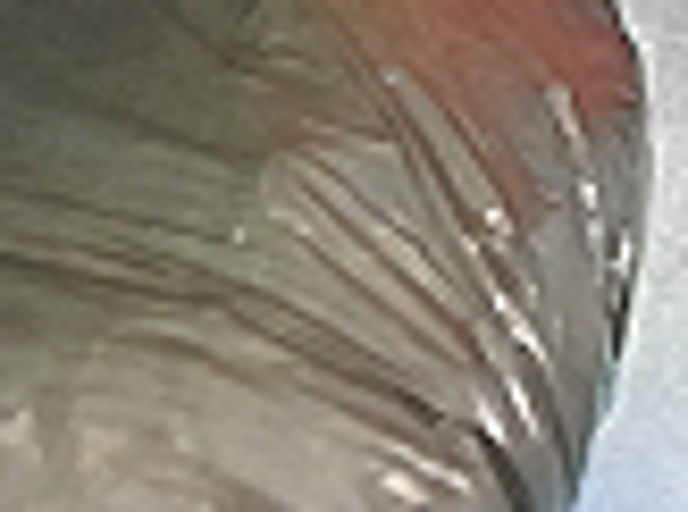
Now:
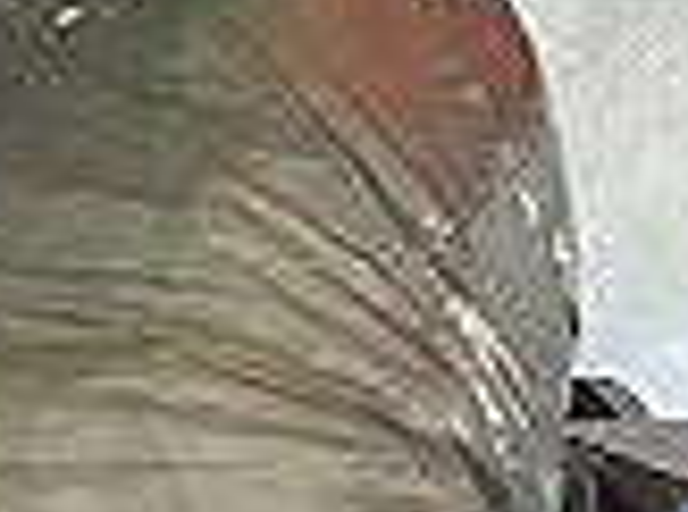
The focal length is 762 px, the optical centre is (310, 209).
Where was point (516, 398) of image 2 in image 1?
moved
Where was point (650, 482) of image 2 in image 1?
out of view
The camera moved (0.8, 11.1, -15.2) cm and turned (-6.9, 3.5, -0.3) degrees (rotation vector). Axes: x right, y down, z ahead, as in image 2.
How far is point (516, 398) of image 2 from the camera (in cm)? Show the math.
Match in image 1: it moved, so can't triangulate
Depth by eye ≈ 13.3 cm
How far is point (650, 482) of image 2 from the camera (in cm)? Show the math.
Match in image 1: out of view, so can't triangulate
Depth by eye ≈ 51.8 cm
